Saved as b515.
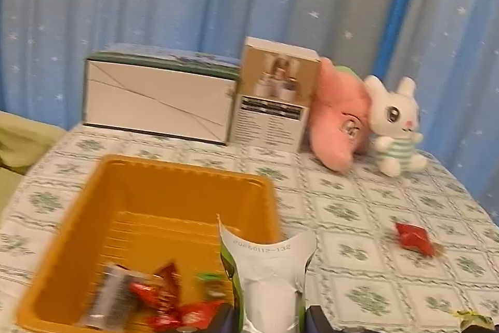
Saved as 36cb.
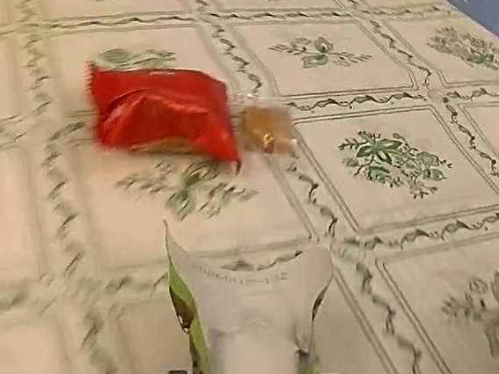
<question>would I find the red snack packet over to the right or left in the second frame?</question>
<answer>left</answer>
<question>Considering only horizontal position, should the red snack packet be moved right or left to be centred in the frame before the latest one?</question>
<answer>left</answer>
